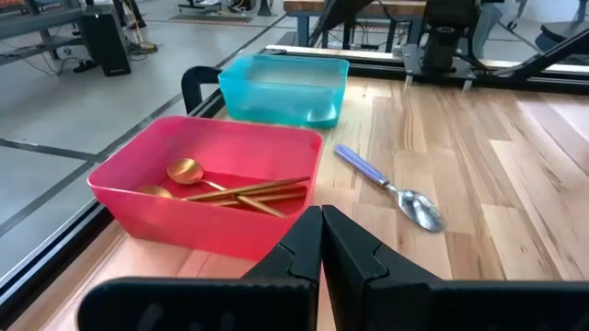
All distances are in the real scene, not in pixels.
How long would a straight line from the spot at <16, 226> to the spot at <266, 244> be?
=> approx. 5.7ft
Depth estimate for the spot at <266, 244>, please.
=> approx. 0.8ft
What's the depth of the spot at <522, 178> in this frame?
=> approx. 1.1ft
